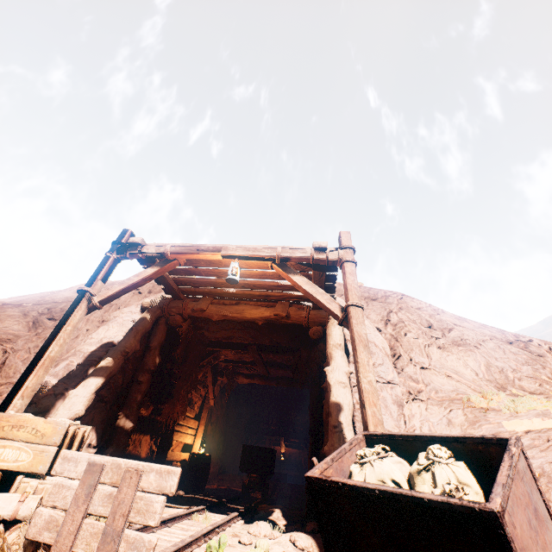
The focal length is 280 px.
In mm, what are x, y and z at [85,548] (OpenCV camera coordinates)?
(-1487, 2135, 2158)

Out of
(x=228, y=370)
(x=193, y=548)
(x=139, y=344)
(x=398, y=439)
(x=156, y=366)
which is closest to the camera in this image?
(x=398, y=439)

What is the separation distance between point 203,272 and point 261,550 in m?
4.93

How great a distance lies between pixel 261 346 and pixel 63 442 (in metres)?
6.03

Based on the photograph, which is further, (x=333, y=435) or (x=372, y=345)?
(x=372, y=345)

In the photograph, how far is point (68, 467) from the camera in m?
2.49

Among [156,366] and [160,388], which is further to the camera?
[160,388]

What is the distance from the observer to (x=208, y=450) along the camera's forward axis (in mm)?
12438

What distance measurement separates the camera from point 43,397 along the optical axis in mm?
5074

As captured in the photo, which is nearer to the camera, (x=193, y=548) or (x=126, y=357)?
(x=193, y=548)

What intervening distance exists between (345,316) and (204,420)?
846 centimetres

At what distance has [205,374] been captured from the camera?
35.7 ft

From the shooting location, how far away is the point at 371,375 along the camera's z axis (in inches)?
150

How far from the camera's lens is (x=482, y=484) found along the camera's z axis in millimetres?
2357

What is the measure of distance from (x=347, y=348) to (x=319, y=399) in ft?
7.97

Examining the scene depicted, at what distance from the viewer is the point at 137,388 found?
6590 millimetres

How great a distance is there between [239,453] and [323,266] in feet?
56.4

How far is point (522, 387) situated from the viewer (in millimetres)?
5188

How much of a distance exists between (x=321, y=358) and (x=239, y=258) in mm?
4261

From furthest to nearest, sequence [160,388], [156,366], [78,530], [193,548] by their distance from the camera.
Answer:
[160,388] → [156,366] → [193,548] → [78,530]

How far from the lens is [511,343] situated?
6.46 meters

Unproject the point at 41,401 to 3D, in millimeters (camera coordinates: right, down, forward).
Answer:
(-4242, 2273, 5000)

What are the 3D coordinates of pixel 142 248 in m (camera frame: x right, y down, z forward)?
(-2.75, -0.56, 5.69)
